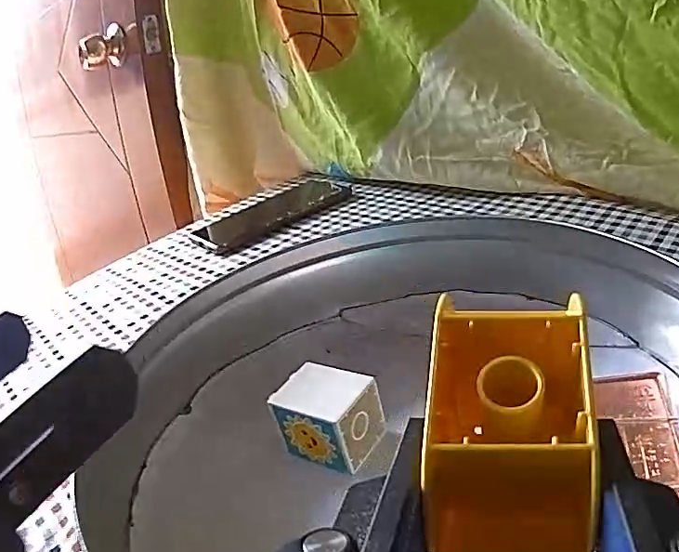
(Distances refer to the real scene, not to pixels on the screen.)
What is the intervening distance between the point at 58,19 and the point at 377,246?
2.895ft

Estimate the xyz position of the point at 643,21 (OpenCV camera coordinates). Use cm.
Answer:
(20.6, -18.8, 33.9)

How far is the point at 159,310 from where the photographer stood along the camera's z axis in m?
0.426

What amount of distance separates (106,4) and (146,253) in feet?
1.469

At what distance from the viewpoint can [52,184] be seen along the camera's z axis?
1.159 metres

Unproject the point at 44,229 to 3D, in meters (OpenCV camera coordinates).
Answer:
(-0.777, -0.119, 1.333)

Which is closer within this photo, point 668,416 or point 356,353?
point 668,416

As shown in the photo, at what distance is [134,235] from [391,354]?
0.752 metres

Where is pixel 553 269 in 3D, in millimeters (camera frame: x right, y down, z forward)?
(112, -3, 286)

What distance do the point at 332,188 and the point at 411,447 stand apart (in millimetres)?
493

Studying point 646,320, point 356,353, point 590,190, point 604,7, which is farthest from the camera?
point 590,190

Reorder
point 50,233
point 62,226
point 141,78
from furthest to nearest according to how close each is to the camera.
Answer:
point 50,233
point 62,226
point 141,78

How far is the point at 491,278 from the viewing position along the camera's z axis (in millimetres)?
310

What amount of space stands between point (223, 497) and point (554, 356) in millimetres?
180

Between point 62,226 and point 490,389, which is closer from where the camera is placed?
point 490,389

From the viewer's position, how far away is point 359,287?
1.087ft

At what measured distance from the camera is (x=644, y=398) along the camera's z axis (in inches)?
8.06

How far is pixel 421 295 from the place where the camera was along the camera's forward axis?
12.94 inches

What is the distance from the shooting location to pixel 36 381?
367mm

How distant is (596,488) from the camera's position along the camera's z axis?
85mm

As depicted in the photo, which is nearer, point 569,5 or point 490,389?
point 490,389

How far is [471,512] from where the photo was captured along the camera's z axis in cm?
9.5

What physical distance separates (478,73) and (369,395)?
0.340 metres
